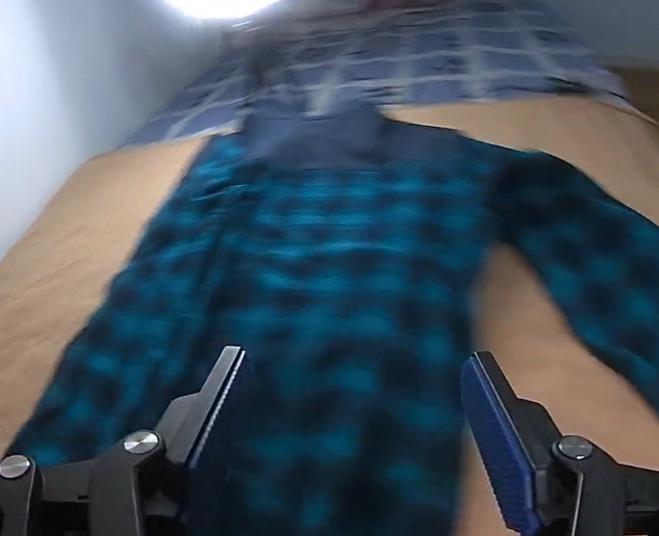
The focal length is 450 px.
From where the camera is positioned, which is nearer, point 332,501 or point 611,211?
point 332,501

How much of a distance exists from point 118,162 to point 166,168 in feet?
0.469

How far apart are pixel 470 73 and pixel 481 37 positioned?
25.7 centimetres

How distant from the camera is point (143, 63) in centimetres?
95.1

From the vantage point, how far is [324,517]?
0.269 meters

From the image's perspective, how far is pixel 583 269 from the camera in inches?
14.90

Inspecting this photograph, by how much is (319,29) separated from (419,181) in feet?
2.846

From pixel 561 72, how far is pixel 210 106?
0.731 metres

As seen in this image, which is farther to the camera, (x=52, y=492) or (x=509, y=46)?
(x=509, y=46)

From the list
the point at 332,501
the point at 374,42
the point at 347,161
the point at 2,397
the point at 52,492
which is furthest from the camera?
the point at 374,42

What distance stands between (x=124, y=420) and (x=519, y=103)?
2.208 ft

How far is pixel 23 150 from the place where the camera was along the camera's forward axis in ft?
2.192

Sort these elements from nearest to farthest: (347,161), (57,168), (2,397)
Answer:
(2,397) < (347,161) < (57,168)

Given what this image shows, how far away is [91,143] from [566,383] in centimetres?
91.8

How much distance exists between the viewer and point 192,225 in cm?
50.0

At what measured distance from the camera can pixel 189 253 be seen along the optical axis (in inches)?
18.33

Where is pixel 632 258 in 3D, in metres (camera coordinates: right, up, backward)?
(0.289, 0.004, -0.368)

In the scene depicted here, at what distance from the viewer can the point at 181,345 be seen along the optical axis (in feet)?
1.273

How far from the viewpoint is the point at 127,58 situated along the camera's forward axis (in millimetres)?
895

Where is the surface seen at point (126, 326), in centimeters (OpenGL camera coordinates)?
(-19.8, -6.0, -41.3)

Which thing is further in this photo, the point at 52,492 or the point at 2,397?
the point at 2,397

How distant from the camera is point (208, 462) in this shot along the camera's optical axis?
82 mm

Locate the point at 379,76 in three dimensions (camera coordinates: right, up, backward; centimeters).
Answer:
(9.9, 38.5, -85.7)
